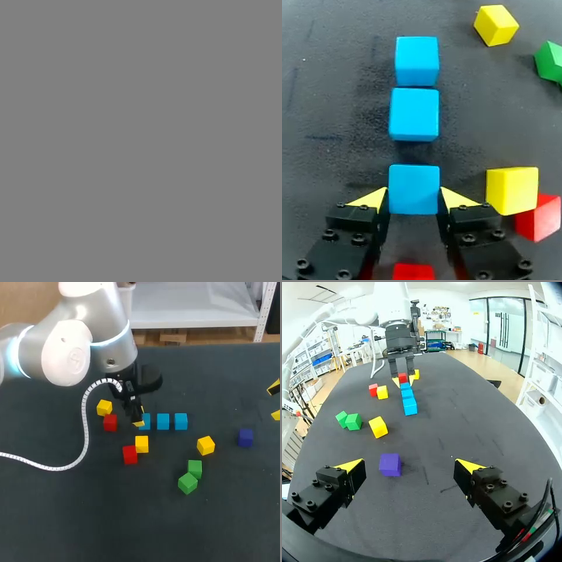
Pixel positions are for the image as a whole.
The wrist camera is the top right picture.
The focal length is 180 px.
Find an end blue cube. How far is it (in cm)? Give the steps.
Pixel: (413, 186)
Endpoints: (388, 189), (439, 189)
Size in the image = 439 - 388 = 51 px
True size ≈ 3.0 cm
Distance = focal length · true size / size in the image = 180 · 3.0 / 51 = 10.6 cm
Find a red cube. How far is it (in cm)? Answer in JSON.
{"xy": [538, 217], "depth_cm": 9.4}
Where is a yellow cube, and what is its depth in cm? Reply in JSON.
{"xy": [513, 188], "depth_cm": 10.0}
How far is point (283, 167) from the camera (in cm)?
13.0
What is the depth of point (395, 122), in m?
0.110
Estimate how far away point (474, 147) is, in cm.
13.6
